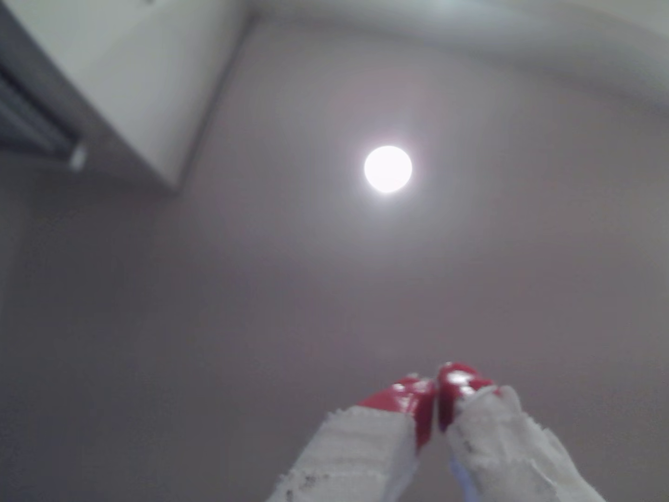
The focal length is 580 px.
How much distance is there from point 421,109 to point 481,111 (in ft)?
0.248

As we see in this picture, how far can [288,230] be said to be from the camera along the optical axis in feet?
2.189

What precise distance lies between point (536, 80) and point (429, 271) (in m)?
0.293

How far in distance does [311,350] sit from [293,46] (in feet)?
1.282

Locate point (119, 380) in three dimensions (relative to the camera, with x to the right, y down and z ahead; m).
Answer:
(-0.273, 0.159, 0.652)

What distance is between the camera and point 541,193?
2.137ft

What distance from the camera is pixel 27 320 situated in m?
0.684

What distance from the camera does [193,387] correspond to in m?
0.640

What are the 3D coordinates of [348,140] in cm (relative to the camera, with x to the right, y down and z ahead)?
(1.6, -13.3, 68.3)

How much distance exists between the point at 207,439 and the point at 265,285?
19.8cm

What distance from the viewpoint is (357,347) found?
2.073 feet

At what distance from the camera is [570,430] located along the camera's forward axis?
59.1 centimetres

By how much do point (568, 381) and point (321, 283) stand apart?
1.010ft

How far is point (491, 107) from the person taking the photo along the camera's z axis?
26.67 inches

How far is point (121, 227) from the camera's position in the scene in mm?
692

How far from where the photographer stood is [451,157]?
66.8 centimetres

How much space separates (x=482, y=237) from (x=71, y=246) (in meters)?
0.533

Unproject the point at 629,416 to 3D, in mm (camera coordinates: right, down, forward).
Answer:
(350, 200, 587)
